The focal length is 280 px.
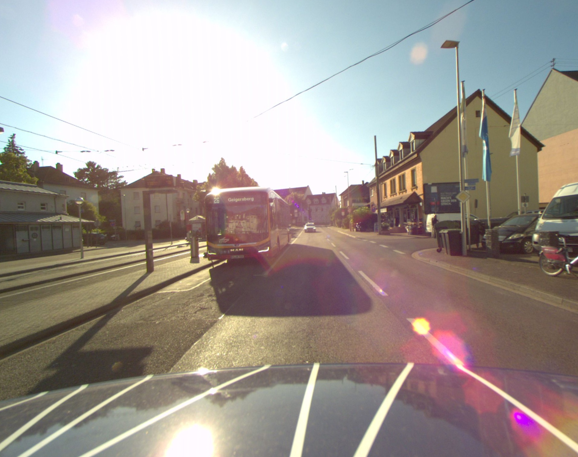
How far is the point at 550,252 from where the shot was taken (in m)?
6.08

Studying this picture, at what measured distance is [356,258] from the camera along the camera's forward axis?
490 inches

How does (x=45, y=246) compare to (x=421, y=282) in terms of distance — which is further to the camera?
(x=45, y=246)

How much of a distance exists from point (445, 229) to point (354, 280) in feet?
21.8

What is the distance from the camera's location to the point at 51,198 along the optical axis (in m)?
29.4

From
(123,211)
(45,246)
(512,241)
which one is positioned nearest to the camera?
(512,241)

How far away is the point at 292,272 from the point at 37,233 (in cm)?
2656

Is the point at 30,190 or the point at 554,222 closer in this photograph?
the point at 554,222

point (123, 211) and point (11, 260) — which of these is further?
point (123, 211)

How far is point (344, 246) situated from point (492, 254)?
383 inches

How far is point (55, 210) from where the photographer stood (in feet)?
97.6

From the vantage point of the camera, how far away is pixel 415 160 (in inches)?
1016

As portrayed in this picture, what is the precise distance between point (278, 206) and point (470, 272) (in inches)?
365

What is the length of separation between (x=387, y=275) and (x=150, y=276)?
7.90 metres

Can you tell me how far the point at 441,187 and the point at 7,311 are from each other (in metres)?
27.3

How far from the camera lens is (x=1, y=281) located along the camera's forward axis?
40.3 feet

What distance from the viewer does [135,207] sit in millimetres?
58621

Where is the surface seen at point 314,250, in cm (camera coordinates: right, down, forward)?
(164, 131, 1639)

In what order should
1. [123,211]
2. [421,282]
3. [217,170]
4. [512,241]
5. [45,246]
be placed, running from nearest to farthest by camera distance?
[421,282]
[512,241]
[45,246]
[217,170]
[123,211]

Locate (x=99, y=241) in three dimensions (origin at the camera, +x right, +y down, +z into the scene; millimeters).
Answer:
(-22655, 1539, 36460)

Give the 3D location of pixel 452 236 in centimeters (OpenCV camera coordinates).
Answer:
(659, 34, 1047)

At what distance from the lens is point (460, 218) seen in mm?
20756

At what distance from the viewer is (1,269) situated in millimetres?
16148
